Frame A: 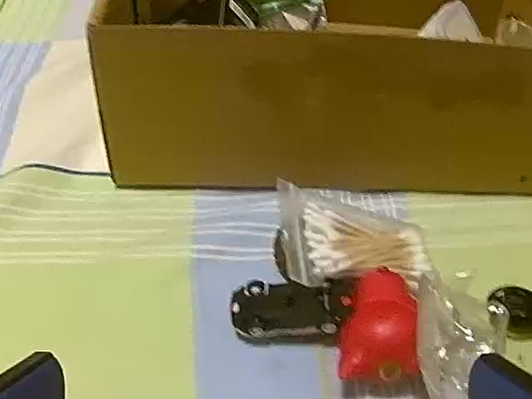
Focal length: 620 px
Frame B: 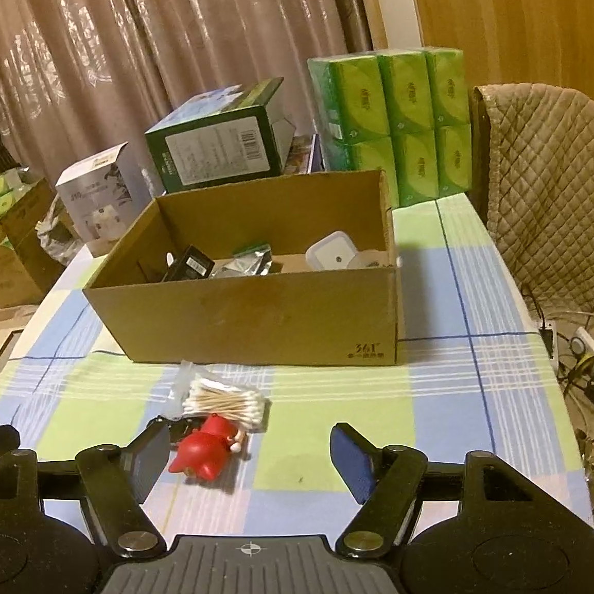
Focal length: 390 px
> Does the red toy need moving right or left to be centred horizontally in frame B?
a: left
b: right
b
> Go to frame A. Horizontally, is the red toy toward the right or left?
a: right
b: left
a
